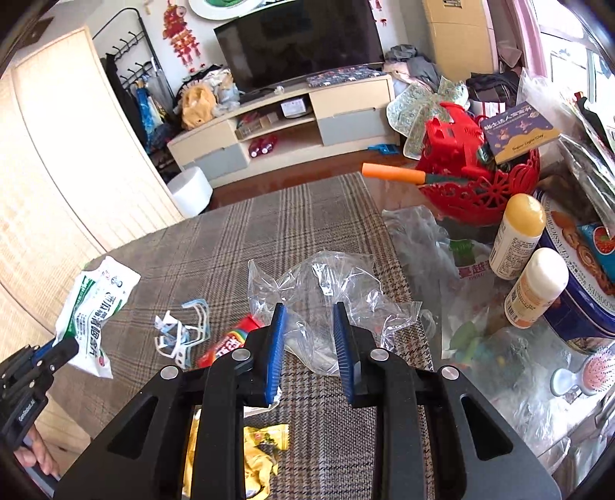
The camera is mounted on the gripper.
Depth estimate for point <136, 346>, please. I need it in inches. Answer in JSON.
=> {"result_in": 11.8}
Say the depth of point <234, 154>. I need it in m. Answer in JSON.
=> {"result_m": 1.402}
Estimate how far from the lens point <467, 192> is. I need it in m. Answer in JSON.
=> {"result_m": 0.217}
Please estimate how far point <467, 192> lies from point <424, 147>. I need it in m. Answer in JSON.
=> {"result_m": 0.137}
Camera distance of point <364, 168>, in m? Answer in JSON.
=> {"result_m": 0.313}
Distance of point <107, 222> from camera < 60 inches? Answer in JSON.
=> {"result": true}
